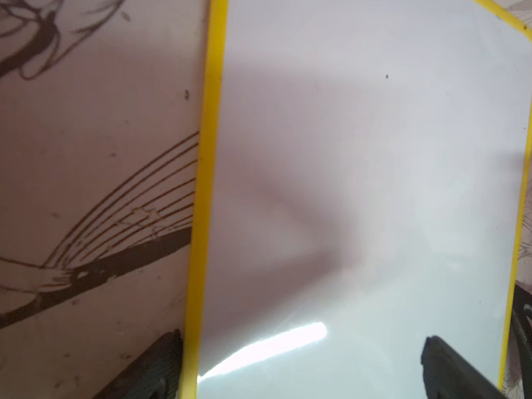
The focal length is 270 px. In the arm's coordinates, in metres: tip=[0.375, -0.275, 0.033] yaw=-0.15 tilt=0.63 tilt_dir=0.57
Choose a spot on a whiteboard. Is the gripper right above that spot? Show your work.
Whiteboard: pixel (377, 85)
Going straight down, the gripper lands at: (282, 324)
Error right in the image ≈ 0.045 m
Error up in the image ≈ 0.097 m
Image right, in the arm's axes = (cos(yaw), sin(yaw)) = (cos(-0.15), sin(-0.15)) = (0.989, -0.149)
Image up, in the arm's axes = (-sin(yaw), cos(yaw)) = (0.149, 0.989)
Move = error right * image right + error up * image up = 0.045 * (0.989, -0.149) + 0.097 * (0.149, 0.989) = (0.059, 0.089) m
Goal = tip + move = (0.375, -0.275) + (0.059, 0.089) = (0.434, -0.186) m
Distance to move = sqrt(0.059^2 + 0.089^2) = 0.107 m
Lined up (within 0.02 m)? 0.107 >= 0.02, so no
